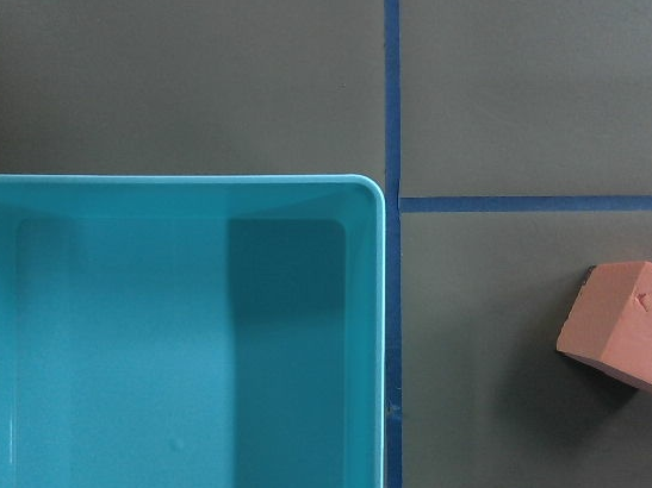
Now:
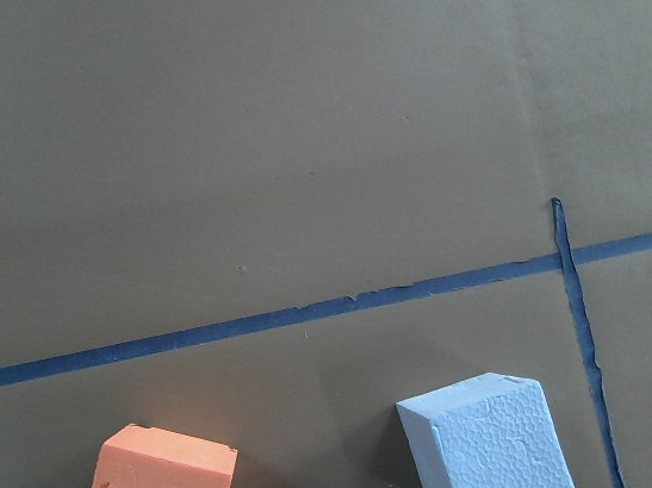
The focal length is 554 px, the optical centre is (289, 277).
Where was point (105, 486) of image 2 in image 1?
[642, 296]
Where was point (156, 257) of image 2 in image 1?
[639, 126]
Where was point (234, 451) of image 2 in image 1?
out of view
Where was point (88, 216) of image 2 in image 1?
[586, 78]
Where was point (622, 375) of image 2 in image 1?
out of view
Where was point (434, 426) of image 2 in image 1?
out of view
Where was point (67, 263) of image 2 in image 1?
[561, 116]
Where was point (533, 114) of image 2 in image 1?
out of view
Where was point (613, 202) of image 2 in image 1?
out of view
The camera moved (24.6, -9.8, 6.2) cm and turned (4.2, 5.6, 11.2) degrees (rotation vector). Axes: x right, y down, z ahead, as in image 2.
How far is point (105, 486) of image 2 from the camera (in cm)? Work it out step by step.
Match in image 1: (642, 296)
Lens distortion: small
Without the rotation = (642, 296) rotated by (-4.2, -5.6, -11.2) degrees = (572, 274)
Parallax in x = 572 - 105 = 467 px
Pixels from centre = 572 - 289 = 283 px
Depth = (focal length · move right - pixels from centre · move ahead) / parallax = (554 · 24.6 - 283 · 6.2) / 467 = (13628.4 - 1754.6) / 467 = 11873.8 / 467 = 25.4 cm
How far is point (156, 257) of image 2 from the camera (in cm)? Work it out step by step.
Match in image 1: (639, 126)
Lens distortion: small
Without the rotation = (639, 126) rotated by (-4.2, -5.6, -11.2) degrees = (533, 120)
Parallax in x = 533 - 156 = 377 px
Pixels from centre = 533 - 289 = 244 px
Depth = (focal length · move right - pixels from centre · move ahead) / parallax = (554 · 24.6 - 244 · 6.2) / 377 = (13628.4 - 1512.8) / 377 = 12115.6 / 377 = 32.1 cm
